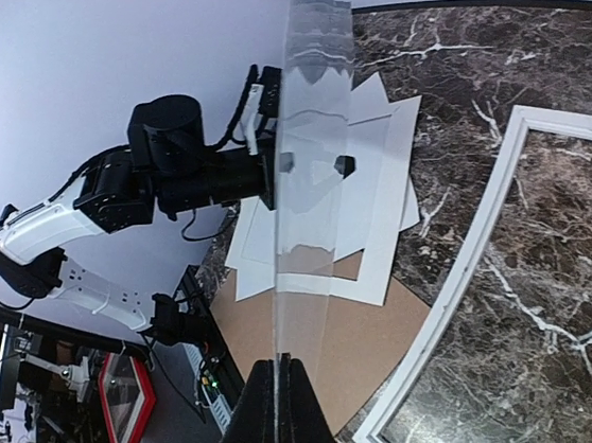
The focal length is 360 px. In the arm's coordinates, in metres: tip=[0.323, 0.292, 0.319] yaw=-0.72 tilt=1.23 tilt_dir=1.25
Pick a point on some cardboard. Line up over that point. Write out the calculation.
Cardboard: at (367, 337)
Where the gripper would land: (522, 367)
Error right in the image ≈ -0.183 m
Error up in the image ≈ 0.075 m
Image right, in the arm's axes = (cos(yaw), sin(yaw)) = (cos(-0.72), sin(-0.72)) = (0.752, -0.659)
Image up, in the arm's axes = (-sin(yaw), cos(yaw)) = (0.659, 0.752)
Move = error right * image right + error up * image up = -0.183 * (0.752, -0.659) + 0.075 * (0.659, 0.752) = (-0.088, 0.177) m
Goal = tip + move = (0.323, 0.292) + (-0.088, 0.177) = (0.235, 0.469) m
Length of the move = sqrt((-0.088)^2 + 0.177^2) = 0.198 m
Already lined up (within 0.02 m)? 0.198 >= 0.02, so no
